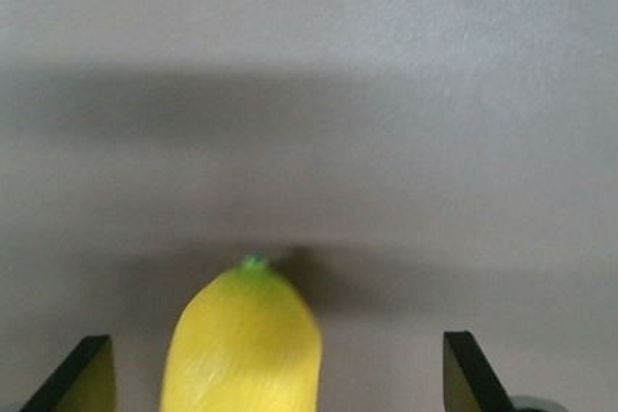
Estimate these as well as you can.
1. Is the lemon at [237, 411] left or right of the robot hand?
left
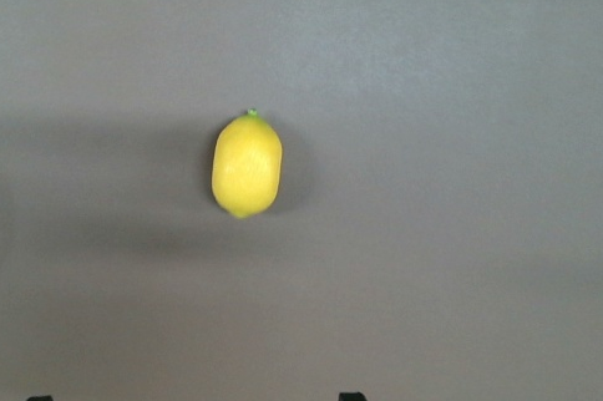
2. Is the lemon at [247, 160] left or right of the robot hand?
right
